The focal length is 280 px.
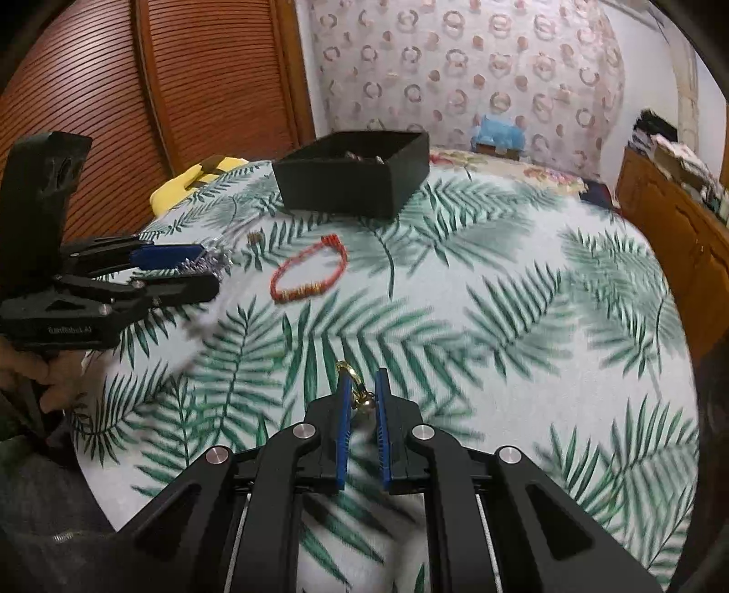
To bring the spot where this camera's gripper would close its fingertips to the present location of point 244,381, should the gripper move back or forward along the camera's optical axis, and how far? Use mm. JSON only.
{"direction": "forward", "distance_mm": 20}

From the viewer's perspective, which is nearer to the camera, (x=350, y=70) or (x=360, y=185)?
(x=360, y=185)

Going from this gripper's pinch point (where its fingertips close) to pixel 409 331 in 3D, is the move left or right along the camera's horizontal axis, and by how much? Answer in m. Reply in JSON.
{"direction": "right", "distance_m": 0.026}

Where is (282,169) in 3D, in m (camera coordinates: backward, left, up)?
(-0.245, 0.080, 0.136)

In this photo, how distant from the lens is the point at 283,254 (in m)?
0.228

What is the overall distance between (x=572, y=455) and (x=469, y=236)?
179 mm

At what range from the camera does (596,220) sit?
0.731 feet

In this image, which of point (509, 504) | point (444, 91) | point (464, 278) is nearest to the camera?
point (509, 504)

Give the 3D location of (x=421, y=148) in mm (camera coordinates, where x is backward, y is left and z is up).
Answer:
(-257, -62, 167)

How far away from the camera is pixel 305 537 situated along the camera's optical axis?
0.296 ft

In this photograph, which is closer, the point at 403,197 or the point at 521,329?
the point at 521,329

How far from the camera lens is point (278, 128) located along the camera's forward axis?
1.116 meters

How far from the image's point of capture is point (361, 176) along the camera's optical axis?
8.57 inches

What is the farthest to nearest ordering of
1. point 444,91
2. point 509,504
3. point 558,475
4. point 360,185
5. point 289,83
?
point 444,91
point 289,83
point 360,185
point 558,475
point 509,504

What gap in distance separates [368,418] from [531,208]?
26.1 cm

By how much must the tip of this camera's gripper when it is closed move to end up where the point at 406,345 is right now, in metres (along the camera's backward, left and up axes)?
(-0.025, -0.023, 0.016)

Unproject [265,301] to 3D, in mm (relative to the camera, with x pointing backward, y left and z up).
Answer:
(-191, 69, 4)

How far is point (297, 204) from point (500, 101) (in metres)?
1.993

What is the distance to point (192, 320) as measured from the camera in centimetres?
18.8

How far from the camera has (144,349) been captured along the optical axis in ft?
0.569

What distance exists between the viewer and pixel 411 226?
0.234m

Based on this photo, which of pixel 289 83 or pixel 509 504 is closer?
pixel 509 504

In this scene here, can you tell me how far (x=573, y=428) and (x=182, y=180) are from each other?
0.887m

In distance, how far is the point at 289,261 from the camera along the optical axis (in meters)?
0.219

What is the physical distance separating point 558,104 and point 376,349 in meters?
2.145

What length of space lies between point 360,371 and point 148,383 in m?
0.152

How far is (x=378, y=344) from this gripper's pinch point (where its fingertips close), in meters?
0.033
